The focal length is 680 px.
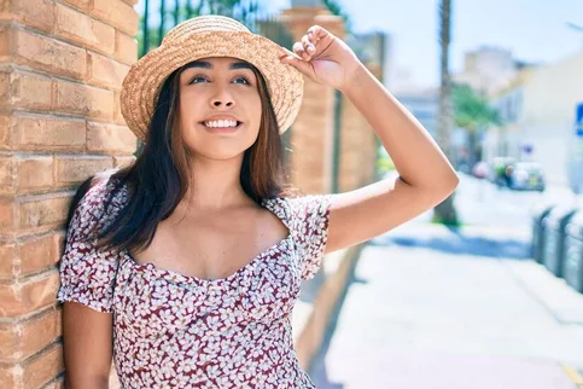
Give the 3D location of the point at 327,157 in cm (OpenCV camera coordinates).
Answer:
(39, -39, 728)

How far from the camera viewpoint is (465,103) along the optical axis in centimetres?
6554

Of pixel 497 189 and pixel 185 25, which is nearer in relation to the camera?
pixel 185 25

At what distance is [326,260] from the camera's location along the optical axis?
22.6 feet

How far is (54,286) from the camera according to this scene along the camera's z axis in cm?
159

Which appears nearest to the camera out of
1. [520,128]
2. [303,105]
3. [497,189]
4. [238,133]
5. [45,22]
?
[45,22]

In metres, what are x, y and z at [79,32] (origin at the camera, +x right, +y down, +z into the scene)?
(-0.54, -0.41, 1.72)

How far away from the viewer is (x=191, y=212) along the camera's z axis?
6.01ft

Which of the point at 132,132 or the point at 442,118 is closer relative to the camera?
the point at 132,132

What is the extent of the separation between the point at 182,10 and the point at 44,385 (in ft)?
7.94

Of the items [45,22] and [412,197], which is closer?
[45,22]

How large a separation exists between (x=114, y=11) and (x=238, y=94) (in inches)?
18.4

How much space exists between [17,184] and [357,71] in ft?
3.32

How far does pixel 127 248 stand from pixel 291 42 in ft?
16.4

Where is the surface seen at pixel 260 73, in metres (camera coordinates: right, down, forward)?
(-0.09, -0.34, 1.93)

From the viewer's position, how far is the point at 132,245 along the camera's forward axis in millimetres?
1583

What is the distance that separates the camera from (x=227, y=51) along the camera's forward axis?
180cm

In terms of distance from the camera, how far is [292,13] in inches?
249

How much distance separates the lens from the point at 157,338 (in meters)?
1.57

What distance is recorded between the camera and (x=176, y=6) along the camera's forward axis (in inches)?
121

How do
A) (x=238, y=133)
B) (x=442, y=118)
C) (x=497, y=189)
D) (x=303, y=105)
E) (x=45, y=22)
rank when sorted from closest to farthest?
(x=45, y=22) < (x=238, y=133) < (x=303, y=105) < (x=442, y=118) < (x=497, y=189)

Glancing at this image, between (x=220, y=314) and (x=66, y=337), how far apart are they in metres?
0.38

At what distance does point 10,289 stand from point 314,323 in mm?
3789
